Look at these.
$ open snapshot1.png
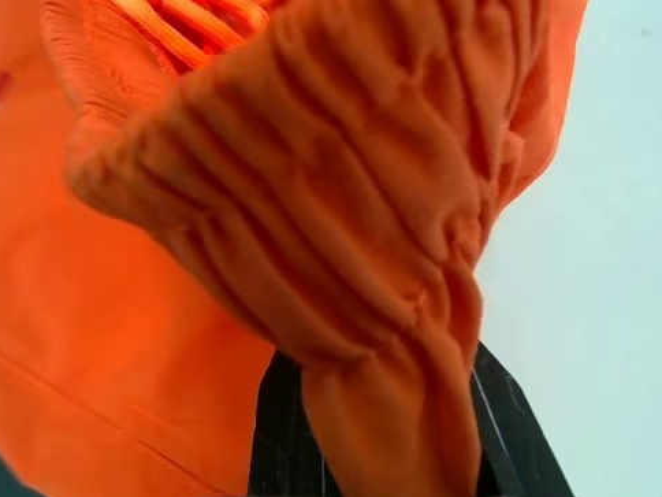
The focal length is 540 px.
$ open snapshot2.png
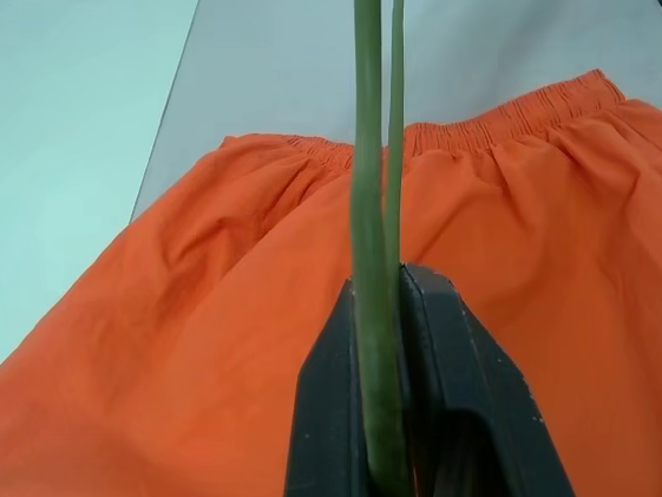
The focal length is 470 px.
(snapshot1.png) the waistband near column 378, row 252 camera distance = 6.1 cm
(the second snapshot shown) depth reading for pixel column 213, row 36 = 46.8 cm
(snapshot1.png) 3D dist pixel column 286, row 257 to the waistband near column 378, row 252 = 1.1 cm
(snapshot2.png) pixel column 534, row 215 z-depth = 23.6 cm
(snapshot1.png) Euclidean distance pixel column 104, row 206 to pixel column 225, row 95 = 2.1 cm
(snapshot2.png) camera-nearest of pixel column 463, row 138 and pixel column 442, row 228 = pixel column 442, row 228
